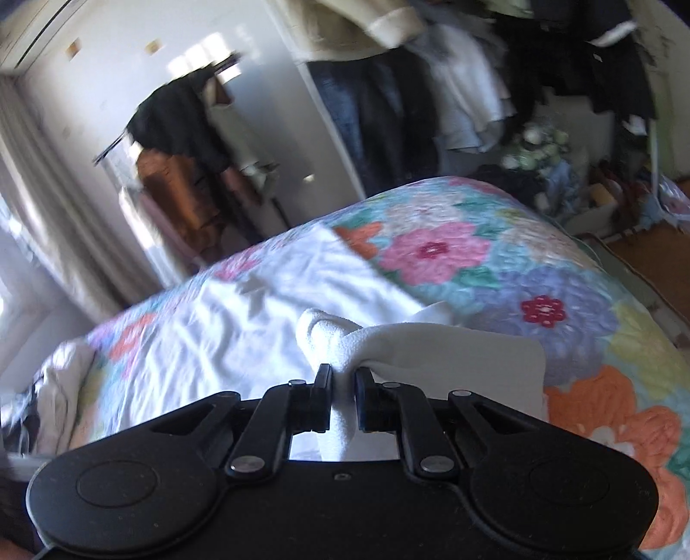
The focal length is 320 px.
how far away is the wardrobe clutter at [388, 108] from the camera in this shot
About 30.6 in
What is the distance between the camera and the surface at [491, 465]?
About 2.1 in
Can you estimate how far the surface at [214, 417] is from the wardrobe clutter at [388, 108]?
About 36.0 in
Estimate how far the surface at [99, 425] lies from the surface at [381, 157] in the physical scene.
About 37.6 in
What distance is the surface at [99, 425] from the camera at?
About 17.4 in
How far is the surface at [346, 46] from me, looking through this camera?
About 24.4 in
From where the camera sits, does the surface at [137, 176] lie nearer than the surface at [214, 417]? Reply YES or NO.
NO
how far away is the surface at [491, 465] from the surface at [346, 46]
About 34.3 in
